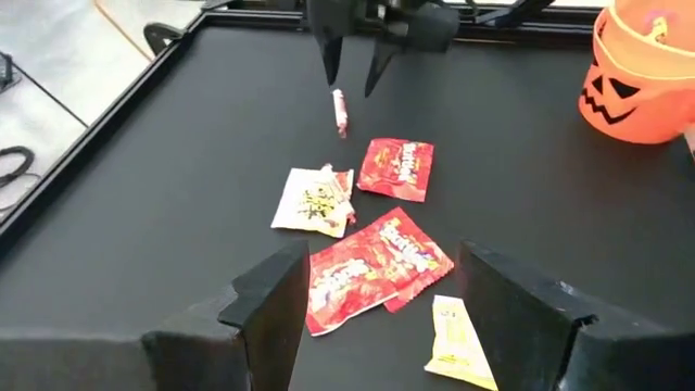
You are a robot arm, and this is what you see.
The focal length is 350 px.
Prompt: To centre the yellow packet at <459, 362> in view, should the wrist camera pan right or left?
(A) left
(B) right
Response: B

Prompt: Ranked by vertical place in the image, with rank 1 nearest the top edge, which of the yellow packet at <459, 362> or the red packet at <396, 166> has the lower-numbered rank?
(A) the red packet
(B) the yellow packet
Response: A

